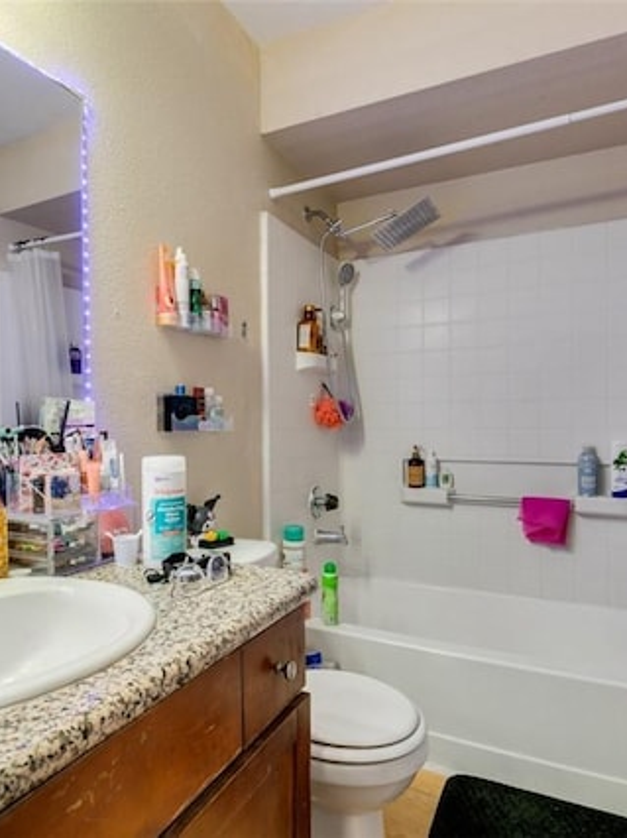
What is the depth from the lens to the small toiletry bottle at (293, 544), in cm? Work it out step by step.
Edges: (293, 523), (293, 569)
True span across the view ≈ 15.9 cm
Span in pixels = 569 − 523 = 46 px
Focal length ≈ 540 px
Distance from the camera = focal length × true span ÷ span in pixels = 540 × 15.9 ÷ 46 = 186.7 cm
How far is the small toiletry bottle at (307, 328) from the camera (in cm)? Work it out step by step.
Edges: (311, 304), (309, 352)
True span across the view ≈ 20.4 cm
Span in pixels = √((311 − 309)² + (352 − 304)²) = 48 px
Distance from the camera = focal length × true span ÷ span in pixels = 540 × 20.4 ÷ 48 = 229.5 cm
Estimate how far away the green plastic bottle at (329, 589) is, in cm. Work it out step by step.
Edges: (329, 560), (330, 625)
True span across the view ≈ 22.6 cm
Span in pixels = √((330 − 329)² + (625 − 560)²) = 65 px
Distance from the camera = focal length × true span ÷ span in pixels = 540 × 22.6 ÷ 65 = 187.8 cm
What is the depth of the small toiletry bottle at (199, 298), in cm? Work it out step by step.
Edges: (196, 268), (197, 329)
True span across the view ≈ 17.6 cm
Span in pixels = √((197 − 196)² + (329 − 268)²) = 61 px
Distance from the camera = focal length × true span ÷ span in pixels = 540 × 17.6 ÷ 61 = 155.8 cm
